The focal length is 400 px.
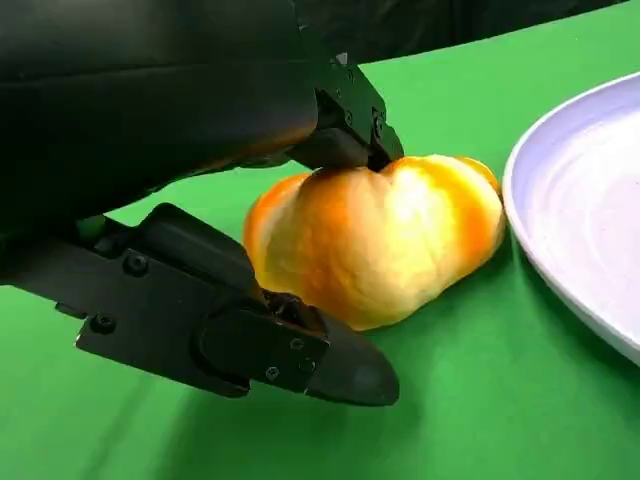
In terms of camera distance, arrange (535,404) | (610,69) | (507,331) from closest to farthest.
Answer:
1. (535,404)
2. (507,331)
3. (610,69)

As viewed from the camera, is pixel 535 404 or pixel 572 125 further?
pixel 572 125

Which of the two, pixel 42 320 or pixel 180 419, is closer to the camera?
pixel 180 419

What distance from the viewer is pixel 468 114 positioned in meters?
0.265

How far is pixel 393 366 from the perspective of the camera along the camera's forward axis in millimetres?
132

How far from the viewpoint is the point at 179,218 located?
0.086m

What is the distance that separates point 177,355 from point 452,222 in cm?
9.4

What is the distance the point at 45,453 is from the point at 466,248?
171 mm

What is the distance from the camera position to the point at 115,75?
5.6cm

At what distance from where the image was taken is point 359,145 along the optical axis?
0.129 metres

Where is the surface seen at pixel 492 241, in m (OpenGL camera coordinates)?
(0.059, 0.000, -0.140)

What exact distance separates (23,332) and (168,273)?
19.5 cm

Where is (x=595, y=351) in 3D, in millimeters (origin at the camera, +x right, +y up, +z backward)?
(81, -33, -116)

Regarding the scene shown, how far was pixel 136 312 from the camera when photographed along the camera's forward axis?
0.077 meters

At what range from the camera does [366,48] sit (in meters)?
0.730

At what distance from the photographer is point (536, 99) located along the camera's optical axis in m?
0.254

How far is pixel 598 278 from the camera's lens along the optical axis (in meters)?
0.130

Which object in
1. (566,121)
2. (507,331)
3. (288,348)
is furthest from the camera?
(566,121)

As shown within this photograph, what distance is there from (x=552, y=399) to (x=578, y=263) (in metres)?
0.052

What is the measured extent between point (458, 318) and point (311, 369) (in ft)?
0.231

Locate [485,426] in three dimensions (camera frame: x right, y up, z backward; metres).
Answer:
(0.044, -0.052, -0.109)

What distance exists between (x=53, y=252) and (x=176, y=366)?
32 millimetres

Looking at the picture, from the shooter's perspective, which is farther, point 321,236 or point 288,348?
point 321,236
